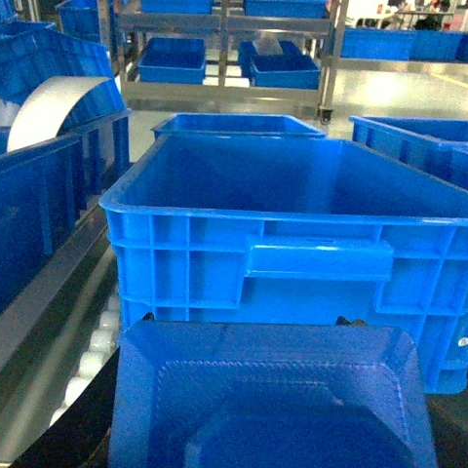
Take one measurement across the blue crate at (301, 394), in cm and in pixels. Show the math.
Physical size: about 4.9 cm
Edge pixels: (116, 394), (422, 394)
Size in the image = 422 - 116 = 306 px
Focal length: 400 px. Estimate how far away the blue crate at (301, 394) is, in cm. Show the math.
Distance from the camera = focal length * physical size / size in the image = 400 * 4.9 / 306 = 6.4 cm
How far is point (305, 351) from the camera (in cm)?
6.6
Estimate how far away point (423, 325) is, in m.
0.308
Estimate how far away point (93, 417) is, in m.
0.068
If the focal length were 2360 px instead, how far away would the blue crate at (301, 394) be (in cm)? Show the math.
Distance from the camera = focal length * physical size / size in the image = 2360 * 4.9 / 306 = 37.8 cm
